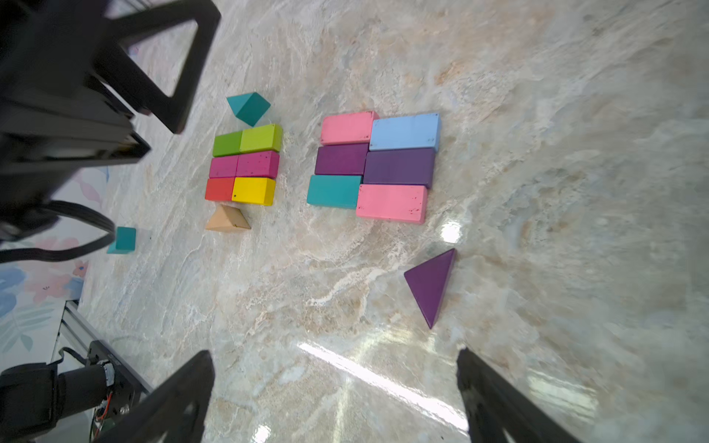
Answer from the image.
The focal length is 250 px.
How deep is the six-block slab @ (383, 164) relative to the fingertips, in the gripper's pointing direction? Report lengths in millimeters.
Around 168 mm.
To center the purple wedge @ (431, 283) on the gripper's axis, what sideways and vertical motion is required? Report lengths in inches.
Right by 2.6 in and down by 1.3 in.
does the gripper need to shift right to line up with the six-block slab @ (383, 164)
Yes.
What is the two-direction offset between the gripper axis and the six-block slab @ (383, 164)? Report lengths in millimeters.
Right by 40 mm and up by 28 mm.
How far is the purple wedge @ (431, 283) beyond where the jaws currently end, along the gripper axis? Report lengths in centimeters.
Around 8.3 cm.
